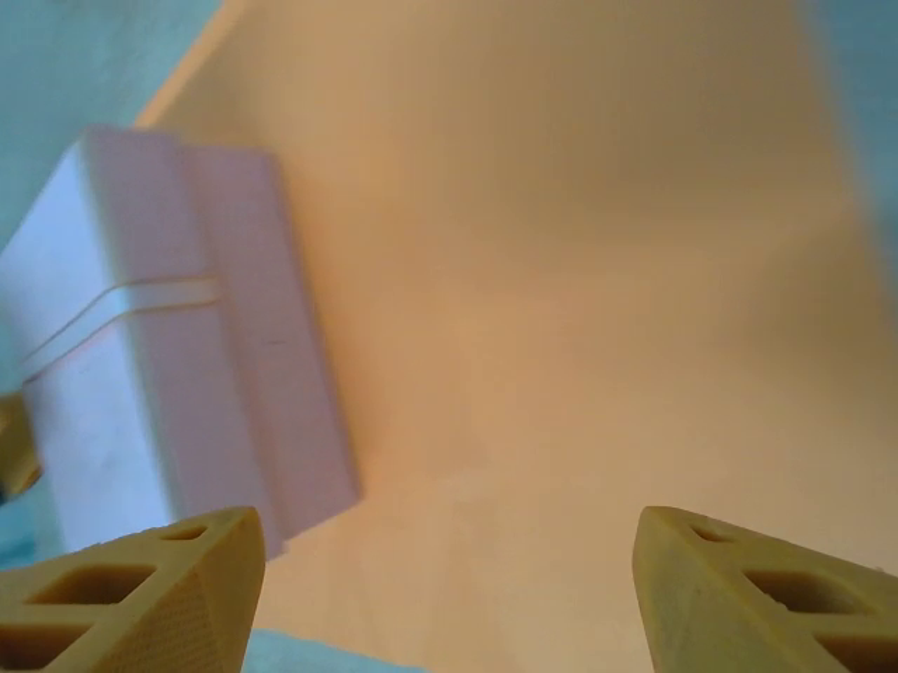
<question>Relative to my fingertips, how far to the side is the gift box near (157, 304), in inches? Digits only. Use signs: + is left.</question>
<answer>3.7</answer>
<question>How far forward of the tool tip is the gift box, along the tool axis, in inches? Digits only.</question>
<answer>3.6</answer>
